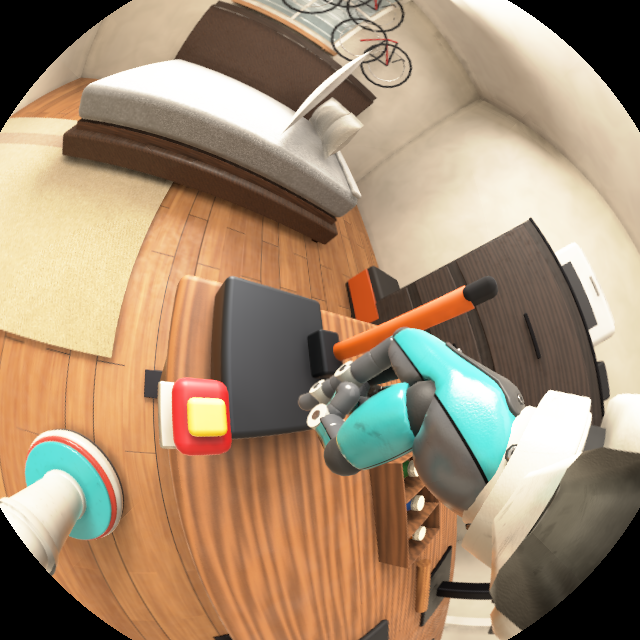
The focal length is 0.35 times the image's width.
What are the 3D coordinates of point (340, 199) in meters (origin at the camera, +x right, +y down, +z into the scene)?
(0.145, -0.853, 1.423)

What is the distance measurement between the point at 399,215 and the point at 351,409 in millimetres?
2819

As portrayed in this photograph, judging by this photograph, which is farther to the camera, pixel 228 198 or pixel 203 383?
pixel 228 198

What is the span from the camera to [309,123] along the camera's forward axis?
177.8 cm

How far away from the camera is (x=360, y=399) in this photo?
8.9 cm

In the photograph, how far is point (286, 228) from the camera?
1620 millimetres

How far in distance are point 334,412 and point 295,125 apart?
2.21m

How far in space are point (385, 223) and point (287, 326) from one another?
274.3cm

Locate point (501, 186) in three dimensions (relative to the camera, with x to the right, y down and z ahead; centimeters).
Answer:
(182.5, -134.2, 143.2)

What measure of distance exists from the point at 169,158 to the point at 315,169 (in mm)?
907

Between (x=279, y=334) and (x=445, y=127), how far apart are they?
3.60 metres

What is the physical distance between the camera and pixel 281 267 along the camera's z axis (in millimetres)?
1423

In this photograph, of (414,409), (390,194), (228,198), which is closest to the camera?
(414,409)

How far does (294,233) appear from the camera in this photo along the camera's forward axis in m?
1.66

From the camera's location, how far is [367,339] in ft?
0.68

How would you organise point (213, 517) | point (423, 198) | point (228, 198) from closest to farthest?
point (213, 517) < point (228, 198) < point (423, 198)

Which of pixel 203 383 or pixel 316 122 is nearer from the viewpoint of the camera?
pixel 203 383

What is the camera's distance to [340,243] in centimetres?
210.9

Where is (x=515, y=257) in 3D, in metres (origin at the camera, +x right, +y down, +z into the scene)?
(1.058, -0.338, 0.850)

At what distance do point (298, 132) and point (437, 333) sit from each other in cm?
183.5

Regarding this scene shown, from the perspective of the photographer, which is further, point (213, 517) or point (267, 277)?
point (267, 277)

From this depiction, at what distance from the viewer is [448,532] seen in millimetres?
387

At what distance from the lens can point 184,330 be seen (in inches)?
8.08
